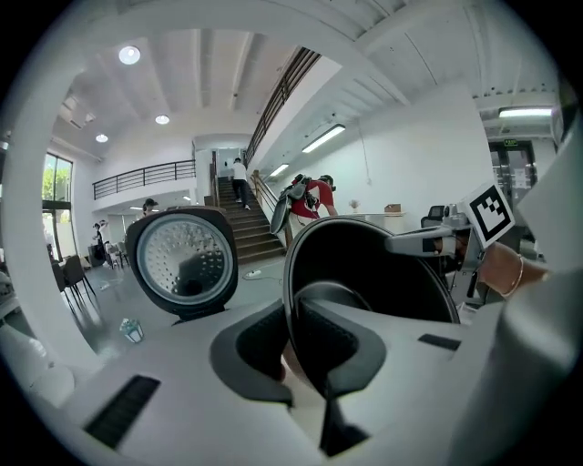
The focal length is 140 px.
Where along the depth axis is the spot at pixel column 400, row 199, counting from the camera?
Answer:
185 centimetres
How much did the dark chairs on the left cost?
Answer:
The photo can't show that.
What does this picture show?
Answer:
A fisheye view from a gripper with black fingers holding a dark, round, hollow object in a bright indoor space with a staircase, a railed upper level and several people.
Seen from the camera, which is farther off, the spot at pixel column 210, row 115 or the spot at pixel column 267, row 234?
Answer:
the spot at pixel column 210, row 115
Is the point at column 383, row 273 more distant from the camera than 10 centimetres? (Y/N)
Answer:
Y
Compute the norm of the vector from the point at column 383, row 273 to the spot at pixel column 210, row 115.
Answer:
718 centimetres
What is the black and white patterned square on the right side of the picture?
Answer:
It is a square visual marker, like those used for tracking.
